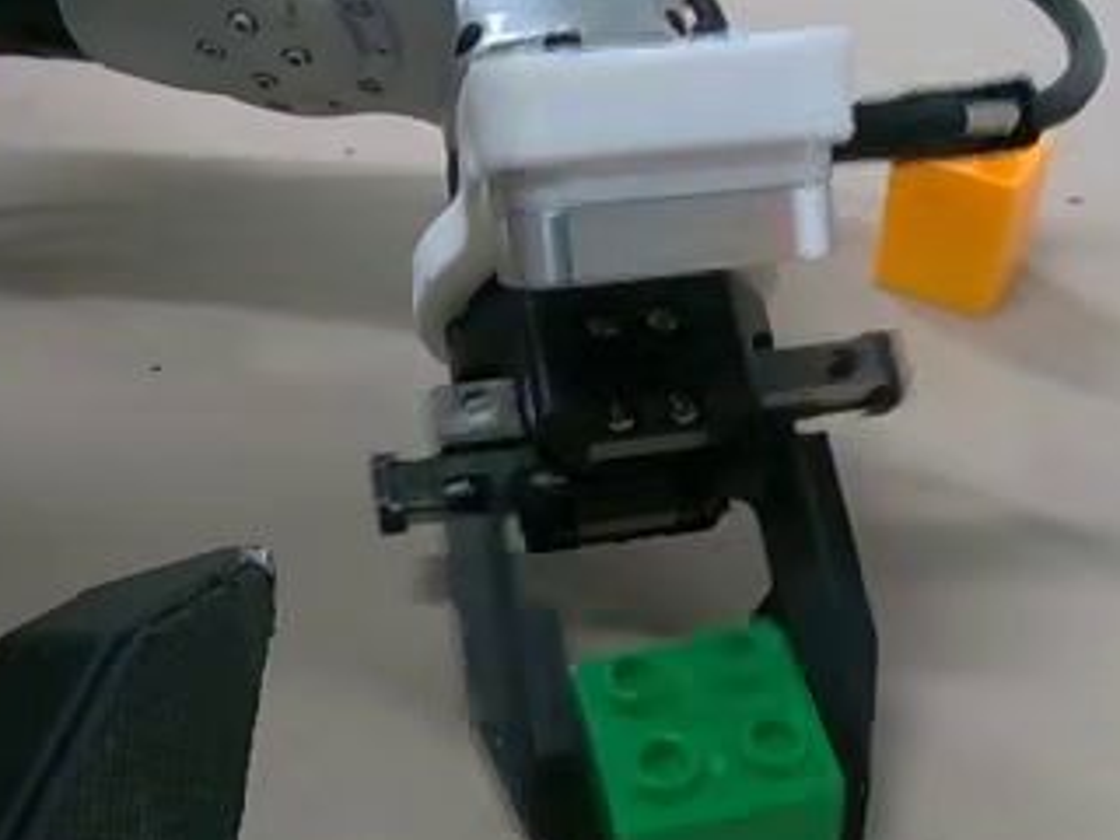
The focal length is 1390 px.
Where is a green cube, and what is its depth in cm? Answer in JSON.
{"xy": [712, 754], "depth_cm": 18.7}
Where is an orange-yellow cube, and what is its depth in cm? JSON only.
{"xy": [960, 215], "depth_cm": 31.7}
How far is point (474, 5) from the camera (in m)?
0.23
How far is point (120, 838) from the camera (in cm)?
7.3
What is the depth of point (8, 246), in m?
0.34
